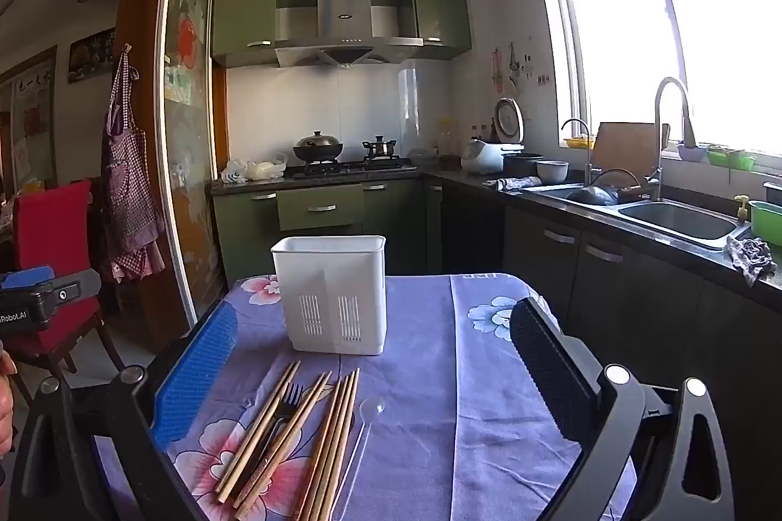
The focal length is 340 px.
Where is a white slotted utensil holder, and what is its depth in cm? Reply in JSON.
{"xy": [332, 295], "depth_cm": 41.2}
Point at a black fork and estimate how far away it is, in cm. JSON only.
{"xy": [277, 419], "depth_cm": 30.8}
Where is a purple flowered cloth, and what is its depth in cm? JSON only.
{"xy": [454, 397], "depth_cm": 33.4}
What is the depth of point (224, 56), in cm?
184.7
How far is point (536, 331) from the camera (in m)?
0.087
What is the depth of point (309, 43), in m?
1.806
